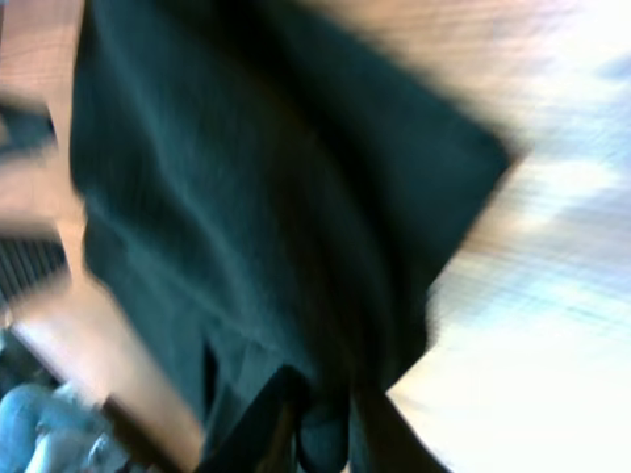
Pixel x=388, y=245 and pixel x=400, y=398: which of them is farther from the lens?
Pixel x=400, y=398
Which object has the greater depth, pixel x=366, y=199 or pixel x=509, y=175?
Pixel x=366, y=199
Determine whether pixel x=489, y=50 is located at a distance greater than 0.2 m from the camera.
No
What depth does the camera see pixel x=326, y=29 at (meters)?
About 0.157 m
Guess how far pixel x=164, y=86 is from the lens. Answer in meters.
About 0.165 m
